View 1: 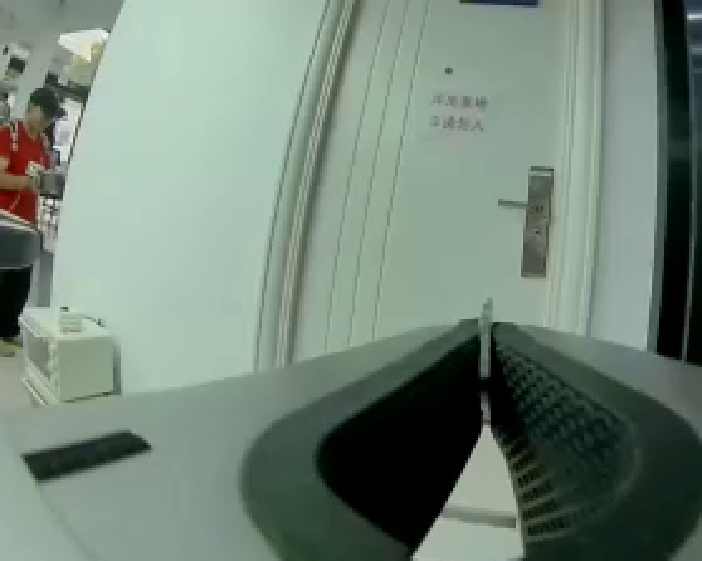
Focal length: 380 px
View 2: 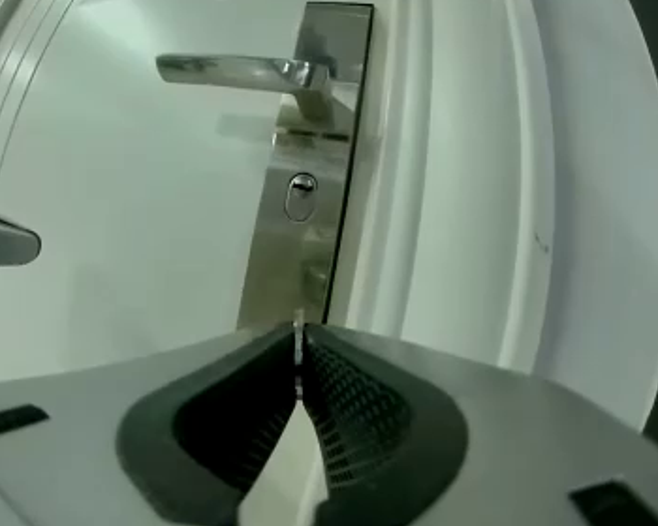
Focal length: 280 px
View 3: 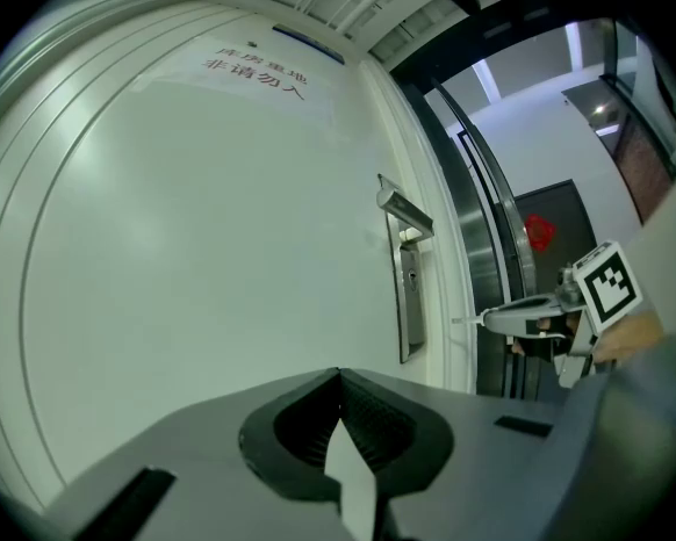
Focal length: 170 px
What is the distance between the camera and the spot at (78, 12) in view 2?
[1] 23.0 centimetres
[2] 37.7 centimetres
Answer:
[1]
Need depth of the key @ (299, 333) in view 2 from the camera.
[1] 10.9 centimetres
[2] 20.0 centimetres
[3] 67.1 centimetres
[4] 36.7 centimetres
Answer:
[1]
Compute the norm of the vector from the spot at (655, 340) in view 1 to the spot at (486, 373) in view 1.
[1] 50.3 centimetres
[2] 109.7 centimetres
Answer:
[2]
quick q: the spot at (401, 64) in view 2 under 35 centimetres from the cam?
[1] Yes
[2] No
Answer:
[1]
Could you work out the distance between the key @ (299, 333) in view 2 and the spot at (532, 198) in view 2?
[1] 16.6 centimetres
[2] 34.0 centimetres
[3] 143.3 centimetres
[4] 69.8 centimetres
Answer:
[1]
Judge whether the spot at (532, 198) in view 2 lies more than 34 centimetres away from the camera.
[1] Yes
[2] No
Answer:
[2]
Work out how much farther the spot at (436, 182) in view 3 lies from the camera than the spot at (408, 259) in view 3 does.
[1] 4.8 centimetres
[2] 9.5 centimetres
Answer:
[2]
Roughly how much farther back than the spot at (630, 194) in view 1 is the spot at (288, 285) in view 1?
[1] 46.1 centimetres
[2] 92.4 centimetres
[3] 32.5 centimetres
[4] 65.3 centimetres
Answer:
[1]
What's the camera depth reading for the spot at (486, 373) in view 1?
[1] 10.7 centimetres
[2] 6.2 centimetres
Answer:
[1]
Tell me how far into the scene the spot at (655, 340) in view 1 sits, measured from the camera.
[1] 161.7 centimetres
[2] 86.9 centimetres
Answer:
[2]
